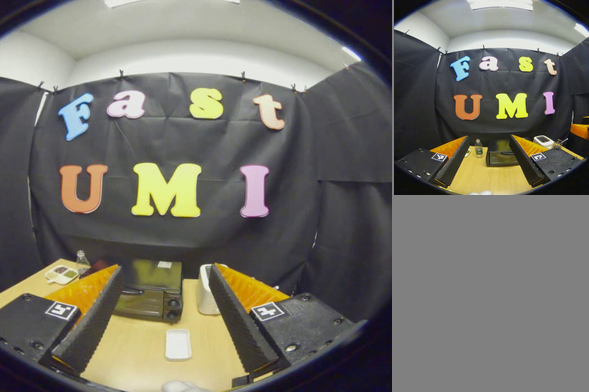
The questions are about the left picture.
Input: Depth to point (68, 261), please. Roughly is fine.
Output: Roughly 72 cm from the viewpoint.
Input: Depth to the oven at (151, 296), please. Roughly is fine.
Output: Roughly 42 cm from the viewpoint.
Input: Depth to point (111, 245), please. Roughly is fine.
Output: Roughly 80 cm from the viewpoint.
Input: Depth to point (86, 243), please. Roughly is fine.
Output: Roughly 79 cm from the viewpoint.
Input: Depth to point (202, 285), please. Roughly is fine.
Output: Roughly 53 cm from the viewpoint.
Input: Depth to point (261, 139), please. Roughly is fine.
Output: Roughly 88 cm from the viewpoint.
